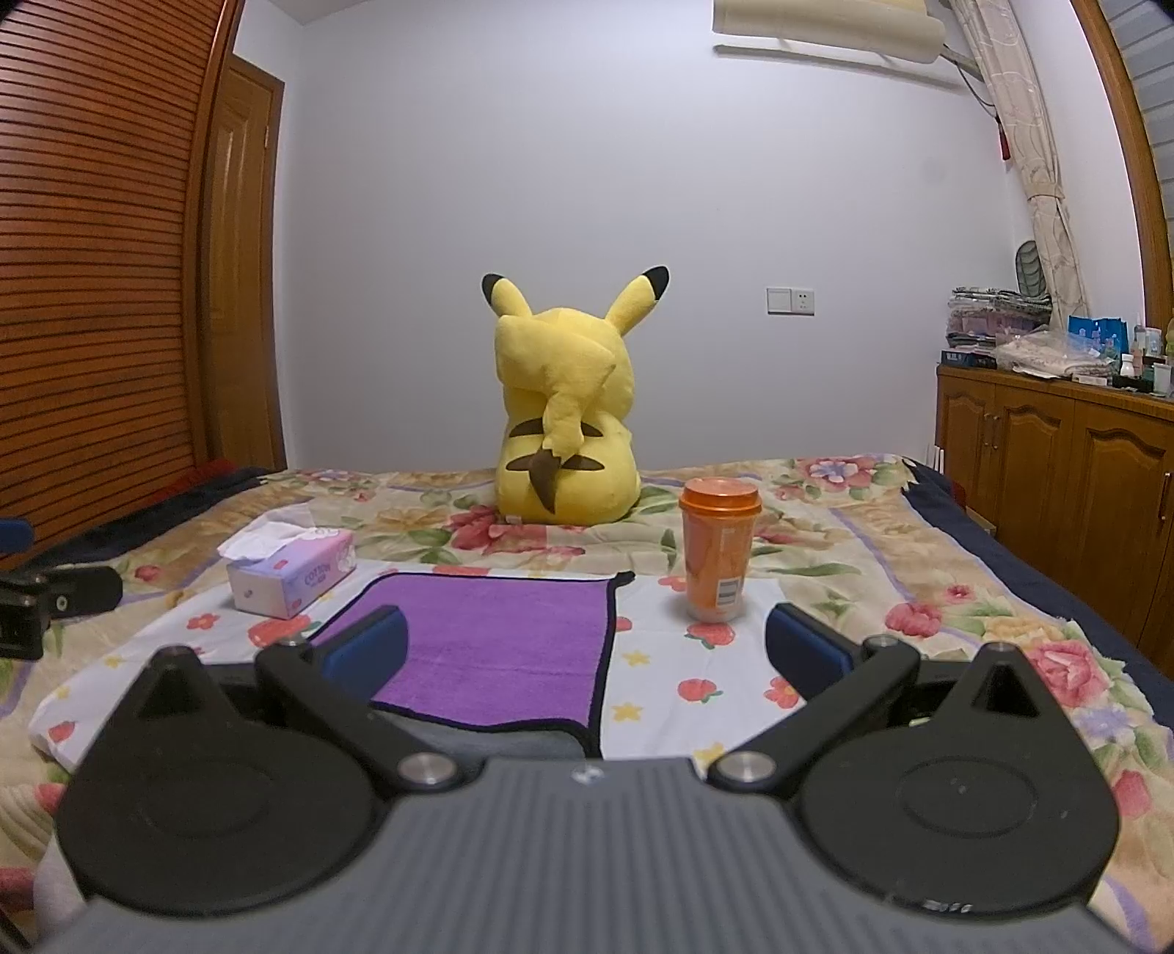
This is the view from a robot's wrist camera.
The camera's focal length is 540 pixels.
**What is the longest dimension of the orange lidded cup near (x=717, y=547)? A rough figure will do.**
Approximately 146 millimeters.

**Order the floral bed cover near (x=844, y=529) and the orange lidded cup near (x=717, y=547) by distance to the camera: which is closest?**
The orange lidded cup.

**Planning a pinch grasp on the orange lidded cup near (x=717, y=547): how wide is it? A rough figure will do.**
Approximately 66 millimeters.

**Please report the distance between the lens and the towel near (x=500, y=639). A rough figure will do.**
Approximately 493 millimeters.

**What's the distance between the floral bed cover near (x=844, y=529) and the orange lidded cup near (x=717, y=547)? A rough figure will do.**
Approximately 420 millimeters.

